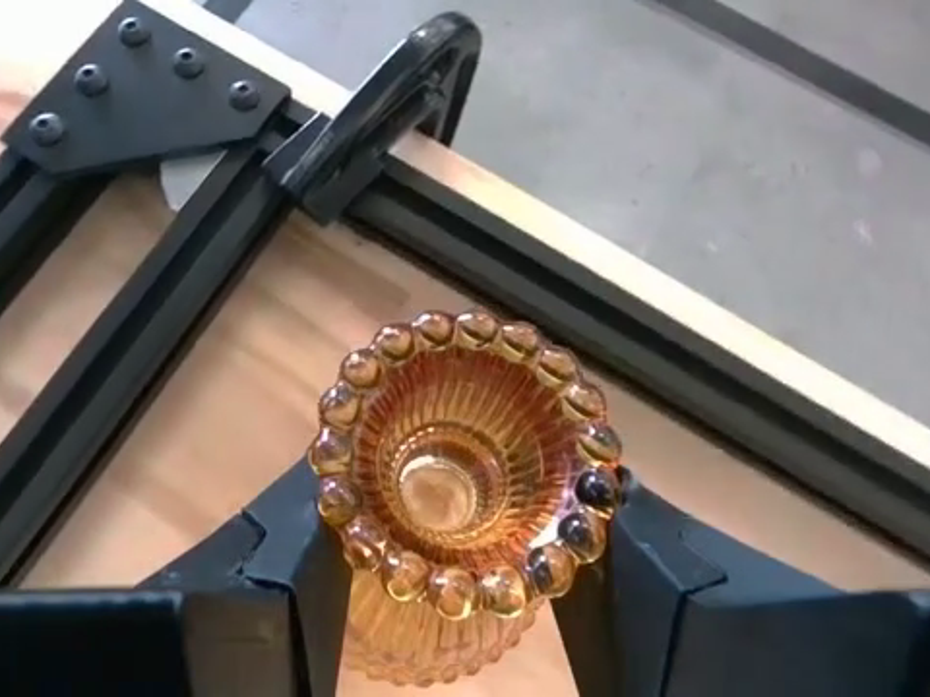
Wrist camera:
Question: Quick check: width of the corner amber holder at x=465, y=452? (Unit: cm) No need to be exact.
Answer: 4

